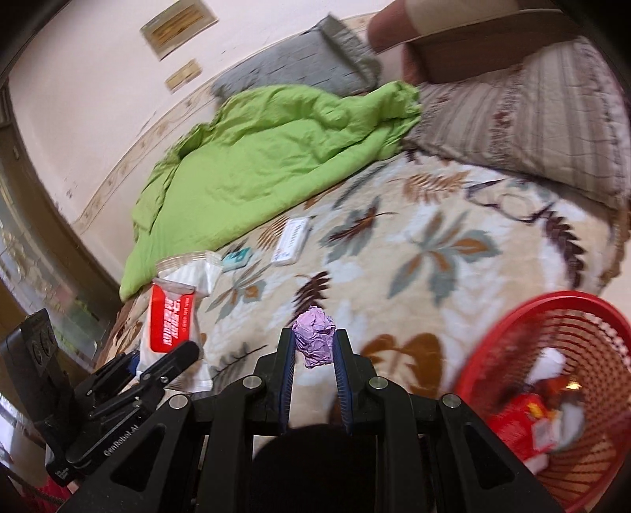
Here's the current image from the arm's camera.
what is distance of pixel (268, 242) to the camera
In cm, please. Estimated at 57.3 centimeters.
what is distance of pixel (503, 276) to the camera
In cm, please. Estimated at 21.0 centimeters.
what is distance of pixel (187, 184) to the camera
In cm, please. Estimated at 74.9 centimeters.
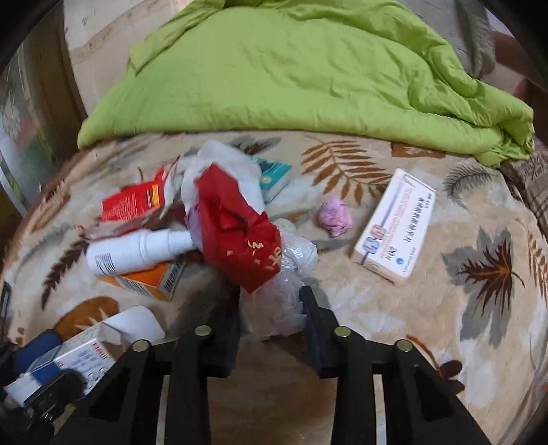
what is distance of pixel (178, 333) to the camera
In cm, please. Estimated at 13.1 centimeters.
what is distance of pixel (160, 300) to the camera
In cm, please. Estimated at 14.9 centimeters.
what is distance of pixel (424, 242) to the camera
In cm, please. Estimated at 16.2 centimeters.
